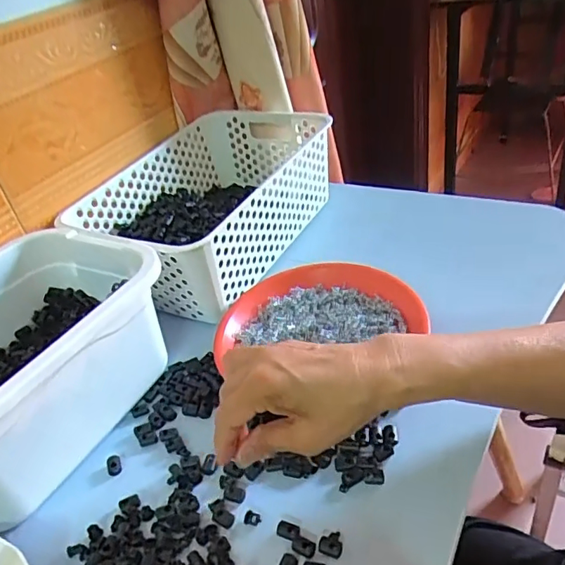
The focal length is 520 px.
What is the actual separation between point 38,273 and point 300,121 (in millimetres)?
362

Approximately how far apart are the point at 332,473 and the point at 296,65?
21.00 inches

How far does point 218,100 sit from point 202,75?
1.78 inches

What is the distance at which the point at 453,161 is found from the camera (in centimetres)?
194.3

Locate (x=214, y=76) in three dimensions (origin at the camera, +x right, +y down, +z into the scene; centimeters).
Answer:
(-8.9, -27.0, 68.0)

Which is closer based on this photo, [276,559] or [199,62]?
[276,559]

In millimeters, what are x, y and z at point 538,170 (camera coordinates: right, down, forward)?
(917, -401, 1857)

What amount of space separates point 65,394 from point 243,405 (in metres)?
0.154

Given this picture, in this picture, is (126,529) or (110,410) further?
(110,410)

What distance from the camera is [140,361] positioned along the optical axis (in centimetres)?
47.5

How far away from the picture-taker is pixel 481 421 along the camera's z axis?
1.277ft

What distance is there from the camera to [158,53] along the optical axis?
63.1cm

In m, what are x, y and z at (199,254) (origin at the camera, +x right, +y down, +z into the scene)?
(-0.077, -0.026, 0.481)

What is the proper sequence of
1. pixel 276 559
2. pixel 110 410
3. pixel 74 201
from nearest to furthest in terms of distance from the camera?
pixel 276 559 < pixel 110 410 < pixel 74 201

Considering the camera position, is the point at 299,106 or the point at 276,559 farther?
the point at 299,106

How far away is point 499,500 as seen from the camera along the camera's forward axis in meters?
1.024

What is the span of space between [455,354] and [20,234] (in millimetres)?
436

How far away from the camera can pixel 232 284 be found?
536mm

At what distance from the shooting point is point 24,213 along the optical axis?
53.0 centimetres

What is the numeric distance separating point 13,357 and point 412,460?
381 millimetres

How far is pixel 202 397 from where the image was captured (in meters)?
0.460

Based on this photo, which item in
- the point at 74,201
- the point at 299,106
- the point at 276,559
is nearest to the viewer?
the point at 276,559

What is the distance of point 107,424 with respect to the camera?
0.460 metres
